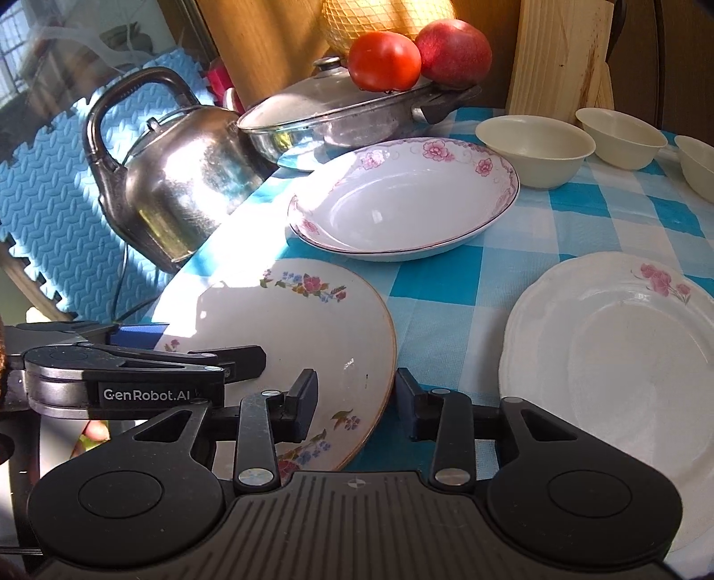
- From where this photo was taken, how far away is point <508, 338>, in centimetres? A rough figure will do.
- Approximately 15 centimetres
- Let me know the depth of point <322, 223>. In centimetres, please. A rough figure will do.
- Approximately 27 centimetres
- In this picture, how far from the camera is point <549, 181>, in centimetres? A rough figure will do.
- Approximately 24 centimetres
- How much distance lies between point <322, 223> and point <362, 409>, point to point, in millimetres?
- Approximately 178 millimetres
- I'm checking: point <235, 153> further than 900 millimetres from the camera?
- Nope
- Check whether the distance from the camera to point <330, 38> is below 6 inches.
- Nope
